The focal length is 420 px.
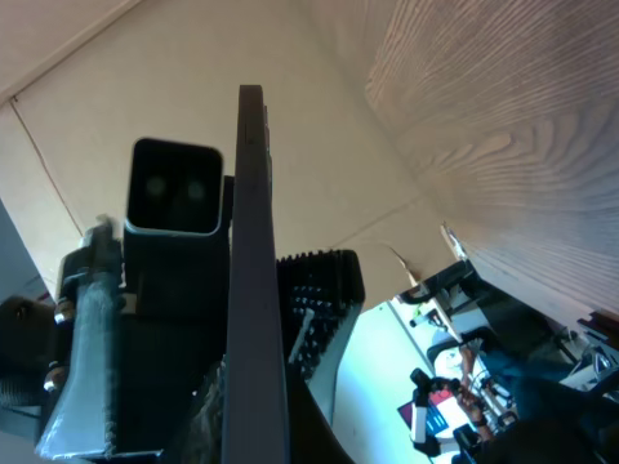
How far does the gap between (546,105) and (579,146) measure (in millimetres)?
36

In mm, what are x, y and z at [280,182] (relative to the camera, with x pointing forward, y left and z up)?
(857, 62, 102)

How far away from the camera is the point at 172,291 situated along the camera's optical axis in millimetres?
166

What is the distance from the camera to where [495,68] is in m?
0.332

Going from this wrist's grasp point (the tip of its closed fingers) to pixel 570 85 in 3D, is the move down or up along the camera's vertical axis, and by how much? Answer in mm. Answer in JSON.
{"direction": "up", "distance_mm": 124}

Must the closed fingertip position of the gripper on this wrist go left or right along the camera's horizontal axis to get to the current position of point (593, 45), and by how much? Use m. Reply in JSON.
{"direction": "right", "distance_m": 0.160}

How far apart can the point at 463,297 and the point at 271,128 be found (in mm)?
3230

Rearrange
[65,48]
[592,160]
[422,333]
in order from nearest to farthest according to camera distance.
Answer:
[592,160], [65,48], [422,333]

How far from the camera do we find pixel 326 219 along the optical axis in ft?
2.821

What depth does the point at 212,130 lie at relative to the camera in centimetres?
85.0

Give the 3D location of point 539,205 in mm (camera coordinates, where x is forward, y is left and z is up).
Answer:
(406, -210, 24)

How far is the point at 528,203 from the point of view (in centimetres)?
42.5

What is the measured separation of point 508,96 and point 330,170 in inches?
20.78

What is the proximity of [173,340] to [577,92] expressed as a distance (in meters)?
0.272

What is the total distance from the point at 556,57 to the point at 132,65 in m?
0.815

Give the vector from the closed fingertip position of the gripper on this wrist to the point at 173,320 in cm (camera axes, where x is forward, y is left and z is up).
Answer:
(6.9, 4.5, -0.1)

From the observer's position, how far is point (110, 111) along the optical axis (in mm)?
850

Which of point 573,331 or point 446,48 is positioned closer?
point 446,48

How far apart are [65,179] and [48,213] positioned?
8.5cm

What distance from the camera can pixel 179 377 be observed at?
0.153 m

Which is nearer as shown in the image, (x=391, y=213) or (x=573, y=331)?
(x=573, y=331)

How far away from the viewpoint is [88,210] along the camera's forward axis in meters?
0.867

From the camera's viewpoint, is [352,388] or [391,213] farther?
[352,388]

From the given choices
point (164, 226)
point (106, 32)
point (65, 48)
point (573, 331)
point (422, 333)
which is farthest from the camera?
point (422, 333)

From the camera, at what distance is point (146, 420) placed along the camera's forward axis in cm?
14.0

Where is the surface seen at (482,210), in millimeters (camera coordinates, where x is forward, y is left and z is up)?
(555, -218, 27)

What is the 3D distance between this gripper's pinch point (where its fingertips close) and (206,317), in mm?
81
